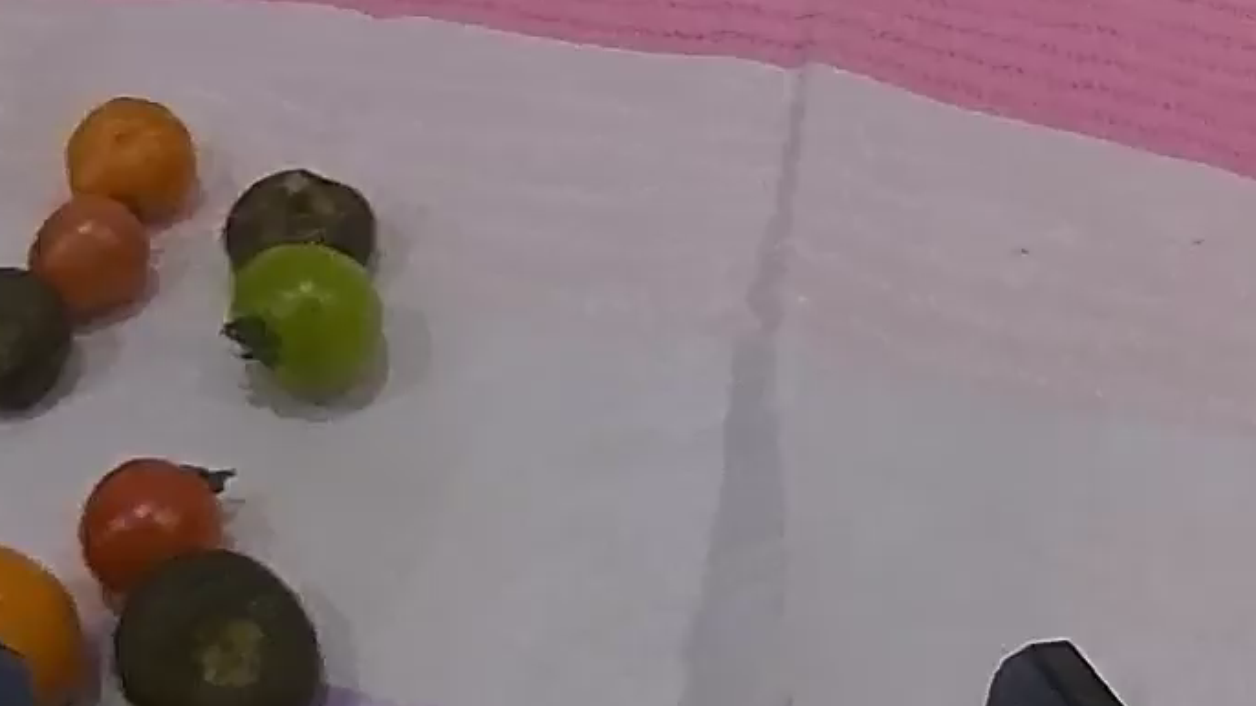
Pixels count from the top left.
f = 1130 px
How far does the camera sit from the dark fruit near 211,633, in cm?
Around 21.1 centimetres.
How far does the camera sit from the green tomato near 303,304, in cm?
Around 26.5 centimetres.
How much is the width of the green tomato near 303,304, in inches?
That'd be about 1.6 inches.
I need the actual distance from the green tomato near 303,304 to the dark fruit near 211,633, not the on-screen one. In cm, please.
About 8.5 centimetres apart.
